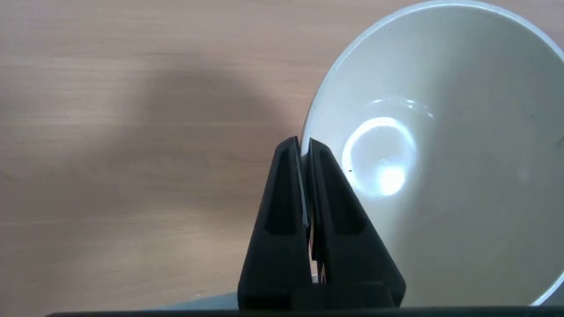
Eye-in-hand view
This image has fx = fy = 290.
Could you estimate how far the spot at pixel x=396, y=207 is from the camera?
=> I'd estimate 16.1 cm.
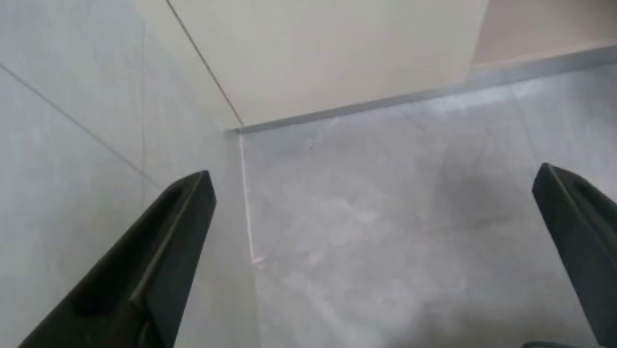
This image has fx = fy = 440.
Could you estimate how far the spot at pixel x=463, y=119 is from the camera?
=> I'd estimate 80.3 cm.
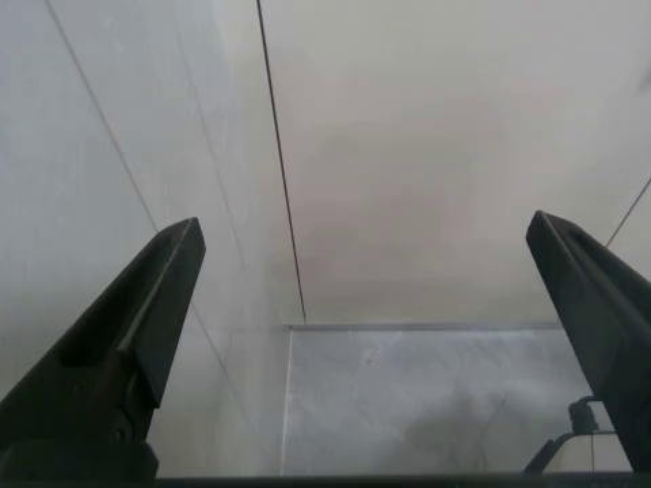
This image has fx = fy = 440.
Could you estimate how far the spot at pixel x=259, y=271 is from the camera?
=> I'd estimate 49.1 cm.
